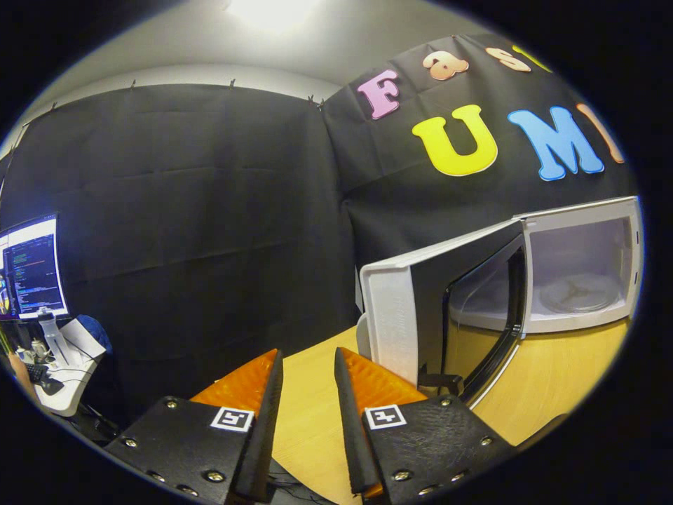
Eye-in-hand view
**At what distance from the camera does the spot at x=214, y=123 appear? (in meters)**
0.746 meters.

**Say which is nearer to the lens: the spot at x=255, y=417 or the spot at x=500, y=195.**
The spot at x=255, y=417.

**Let me know the depth of the spot at x=358, y=219. (in meters)**
1.064 meters.

**Range to the spot at x=379, y=158? (in meters)**
0.935 meters.

**Which is closer to where the photo was taken from, the spot at x=442, y=149 or the spot at x=328, y=116?**
The spot at x=442, y=149.

**how far the spot at x=379, y=158 from the spot at x=328, y=116
(in meters)**
0.487 meters.

**Between the spot at x=500, y=195 and the spot at x=358, y=219, what's the distance? (in meters)**
0.646 meters.

**Distance, the spot at x=255, y=417 to the spot at x=442, y=149? (in meters)**
0.951 meters.

